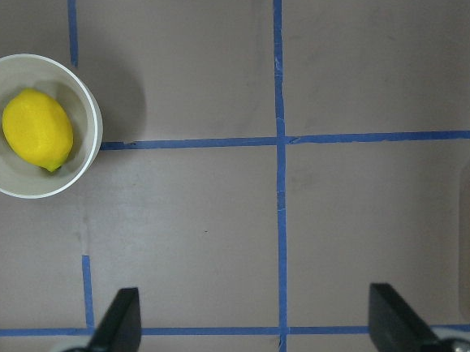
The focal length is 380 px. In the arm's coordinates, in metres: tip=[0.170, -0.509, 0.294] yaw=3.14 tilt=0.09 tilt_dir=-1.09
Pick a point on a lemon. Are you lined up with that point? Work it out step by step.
Lemon: pixel (38, 130)
Spot straight below the gripper: (245, 198)
Error right in the picture ≈ -0.220 m
Error up in the picture ≈ 0.087 m
Picture right, in the arm's axes = (cos(yaw), sin(yaw)) = (cos(3.14), sin(3.14)) = (-1.000, 0.002)
Picture up, in the arm's axes = (-sin(yaw), cos(yaw)) = (-0.002, -1.000)
Move = error right × picture right + error up × picture up = -0.220 × (-1.000, 0.002) + 0.087 × (-0.002, -1.000) = (0.220, -0.087) m
Goal = tip + move = (0.170, -0.509) + (0.220, -0.087) = (0.390, -0.596) m
Length of the move = √(0.220² + (-0.087)²) = 0.237 m
Lined up (within 0.02 m)? 0.237 ≥ 0.02, so no
